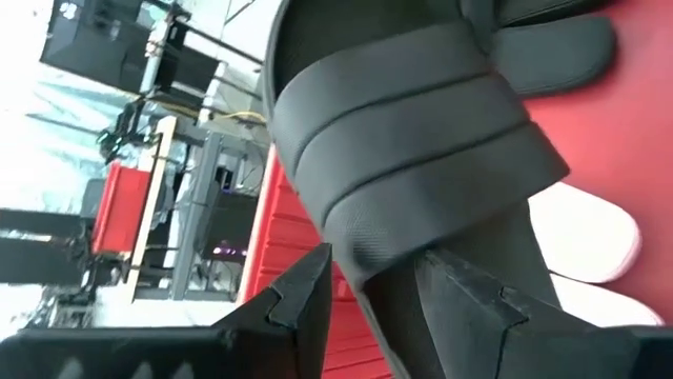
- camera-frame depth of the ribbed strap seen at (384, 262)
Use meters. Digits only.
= 0.107
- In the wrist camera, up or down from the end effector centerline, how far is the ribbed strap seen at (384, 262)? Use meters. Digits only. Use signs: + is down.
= +0.002
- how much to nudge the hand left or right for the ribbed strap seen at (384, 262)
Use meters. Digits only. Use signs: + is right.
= +0.004
